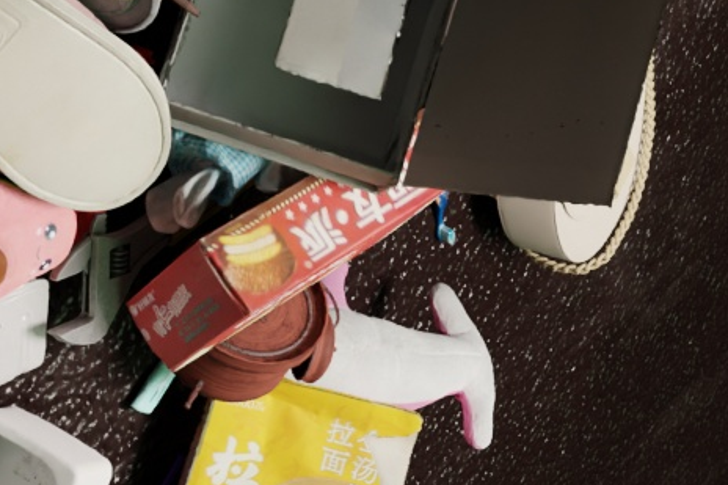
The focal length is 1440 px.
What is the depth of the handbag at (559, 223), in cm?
138.1
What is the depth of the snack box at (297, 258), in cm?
98.6
